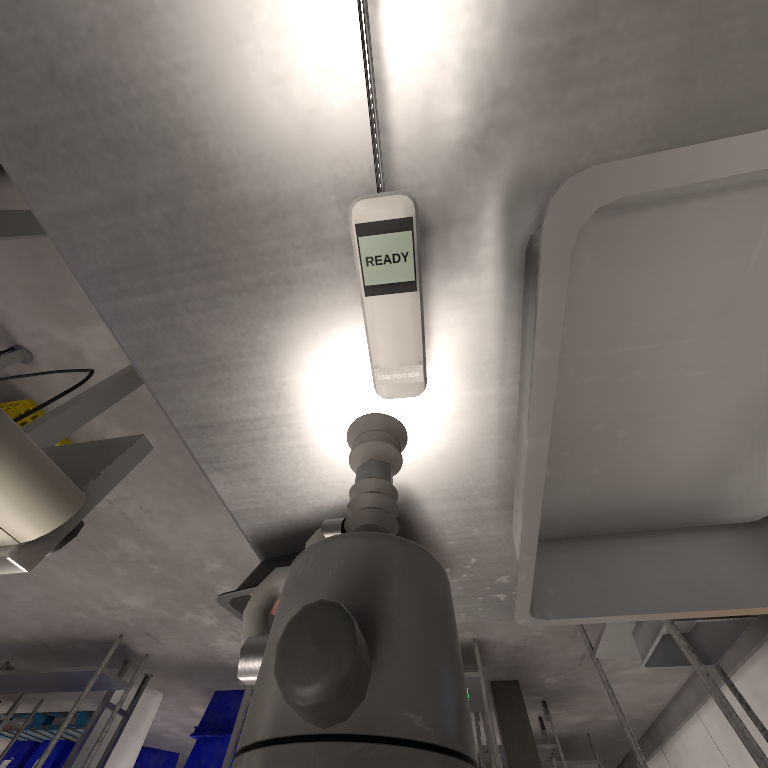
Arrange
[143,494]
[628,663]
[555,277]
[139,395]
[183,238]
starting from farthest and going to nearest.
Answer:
[628,663] > [143,494] > [139,395] > [183,238] > [555,277]

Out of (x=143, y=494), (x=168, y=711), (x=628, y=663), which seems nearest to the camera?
(x=143, y=494)

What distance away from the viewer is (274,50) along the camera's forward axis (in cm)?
13.5

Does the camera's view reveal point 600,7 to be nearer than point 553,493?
Yes

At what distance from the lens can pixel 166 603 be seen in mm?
2171

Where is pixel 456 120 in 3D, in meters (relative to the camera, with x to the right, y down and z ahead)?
(0.035, -0.127, 0.145)

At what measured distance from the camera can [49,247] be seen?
3.286 ft

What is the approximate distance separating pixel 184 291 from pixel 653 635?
2451 millimetres

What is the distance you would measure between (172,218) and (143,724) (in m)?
4.80

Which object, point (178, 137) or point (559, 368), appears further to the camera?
point (559, 368)

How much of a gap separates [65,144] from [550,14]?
9.30 inches

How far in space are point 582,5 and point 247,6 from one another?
141 mm

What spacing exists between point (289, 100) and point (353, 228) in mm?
64

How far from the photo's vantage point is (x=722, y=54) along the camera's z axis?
0.434 feet

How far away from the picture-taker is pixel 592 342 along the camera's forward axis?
197mm

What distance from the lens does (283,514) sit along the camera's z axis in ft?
0.96

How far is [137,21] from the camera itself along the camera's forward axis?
0.430 feet

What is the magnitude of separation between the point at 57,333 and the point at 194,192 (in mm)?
1519

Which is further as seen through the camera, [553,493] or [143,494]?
[143,494]

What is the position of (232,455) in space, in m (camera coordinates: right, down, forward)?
(-0.129, 0.061, 0.256)

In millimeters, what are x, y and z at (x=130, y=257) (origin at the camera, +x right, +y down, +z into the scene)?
(-151, -75, 179)

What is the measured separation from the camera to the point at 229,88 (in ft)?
0.46

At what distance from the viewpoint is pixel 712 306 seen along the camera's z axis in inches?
7.24
